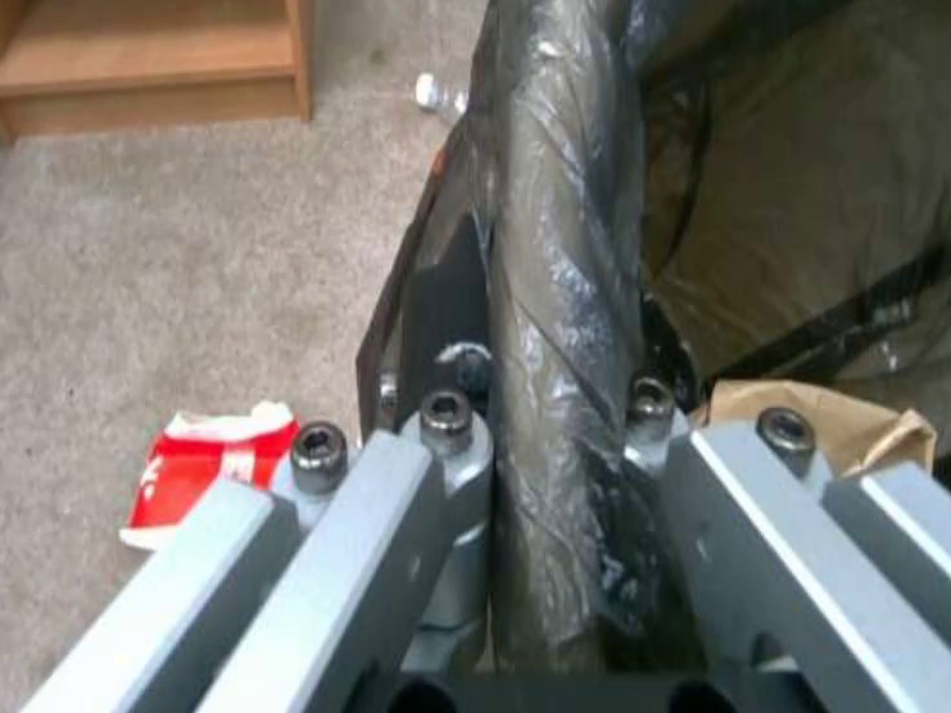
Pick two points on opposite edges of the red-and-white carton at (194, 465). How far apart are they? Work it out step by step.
Real size ≈ 13.3 cm
Opposite edges: (136, 496), (291, 414)
Size in the image = sqrt((291 - 136)^2 + (496 - 414)^2) = 175 px
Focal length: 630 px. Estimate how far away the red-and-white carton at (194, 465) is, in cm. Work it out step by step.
Distance = focal length * real size / size in the image = 630 * 13.3 / 175 = 47.9 cm
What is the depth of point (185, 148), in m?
0.764
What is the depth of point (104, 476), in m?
0.529
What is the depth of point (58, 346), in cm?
60.2
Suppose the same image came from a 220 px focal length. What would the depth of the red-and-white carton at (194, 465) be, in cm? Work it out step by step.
Distance = focal length * real size / size in the image = 220 * 13.3 / 175 = 16.7 cm
